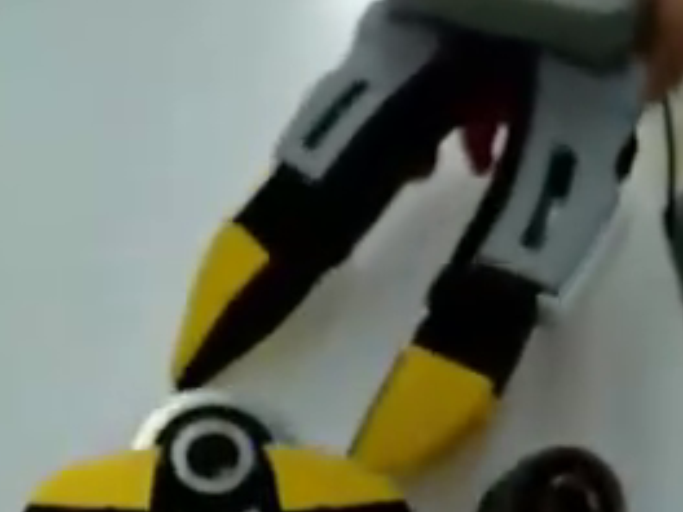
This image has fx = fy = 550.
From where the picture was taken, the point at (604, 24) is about 4.4 inches away.
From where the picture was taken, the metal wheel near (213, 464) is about 5.0 inches away.
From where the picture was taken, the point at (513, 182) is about 5.0 inches away.
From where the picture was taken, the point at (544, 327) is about 7.5 inches away.
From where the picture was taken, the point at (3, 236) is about 7.1 inches away.
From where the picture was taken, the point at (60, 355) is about 6.1 inches away.
